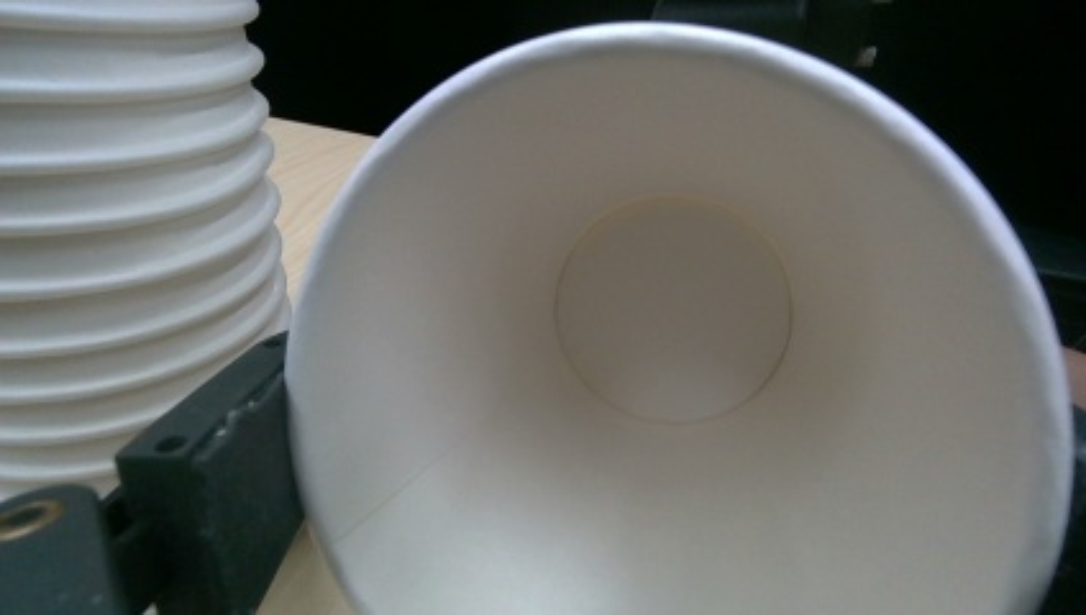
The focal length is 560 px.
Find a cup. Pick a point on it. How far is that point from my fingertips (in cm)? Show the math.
Where the fingertips would meet: at (590, 344), depth ≈ 11.4 cm
Cup: at (672, 308), depth ≈ 11.8 cm
Forward = object depth − fingertip depth = 11.8 − 11.4 = 0.4 cm
Right of the fingertips ≈ 1.8 cm
Down from the fingertips ≈ -0.7 cm
Distance = √(forward² + right² + down²) = √(0.4² + 1.8² + (-0.7)²) = 2.0 cm
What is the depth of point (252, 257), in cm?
14.4
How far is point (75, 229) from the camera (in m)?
0.10
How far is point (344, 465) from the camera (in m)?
0.08
